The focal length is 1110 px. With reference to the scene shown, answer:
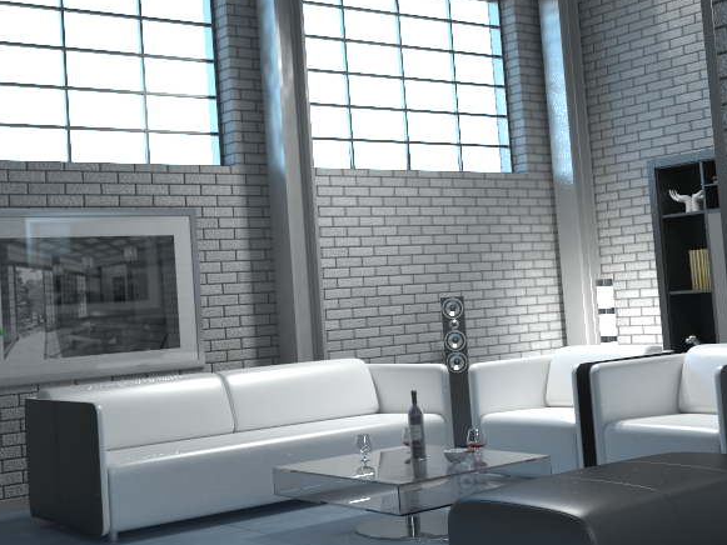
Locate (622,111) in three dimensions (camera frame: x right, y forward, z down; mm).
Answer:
(2046, 8938, -1278)

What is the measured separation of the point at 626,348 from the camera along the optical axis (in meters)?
6.33

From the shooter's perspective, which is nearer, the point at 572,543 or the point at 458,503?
the point at 572,543

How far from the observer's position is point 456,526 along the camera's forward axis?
13.1 ft

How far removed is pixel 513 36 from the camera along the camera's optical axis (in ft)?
29.9

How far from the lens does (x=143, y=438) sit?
581 cm

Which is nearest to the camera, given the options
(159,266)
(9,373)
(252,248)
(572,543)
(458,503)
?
(572,543)

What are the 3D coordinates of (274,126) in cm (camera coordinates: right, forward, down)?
(-58, 724, -96)

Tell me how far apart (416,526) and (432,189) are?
12.3 ft

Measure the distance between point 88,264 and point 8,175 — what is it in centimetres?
71

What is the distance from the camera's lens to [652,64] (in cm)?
870

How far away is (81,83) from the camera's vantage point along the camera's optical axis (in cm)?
683

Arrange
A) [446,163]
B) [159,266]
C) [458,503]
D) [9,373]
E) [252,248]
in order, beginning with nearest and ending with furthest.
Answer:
[458,503]
[9,373]
[159,266]
[252,248]
[446,163]

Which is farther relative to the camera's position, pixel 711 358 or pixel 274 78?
pixel 274 78

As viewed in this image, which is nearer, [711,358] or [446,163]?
[711,358]

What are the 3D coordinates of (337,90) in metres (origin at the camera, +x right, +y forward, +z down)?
(-0.19, 8.12, -1.34)

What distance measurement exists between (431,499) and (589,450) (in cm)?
142

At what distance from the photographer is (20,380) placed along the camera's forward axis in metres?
6.23

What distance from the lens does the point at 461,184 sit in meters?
8.57

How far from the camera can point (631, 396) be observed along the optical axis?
571cm

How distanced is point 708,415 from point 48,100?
4.17 m

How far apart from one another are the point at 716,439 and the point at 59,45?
4.39m

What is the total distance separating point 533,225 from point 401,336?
169 centimetres
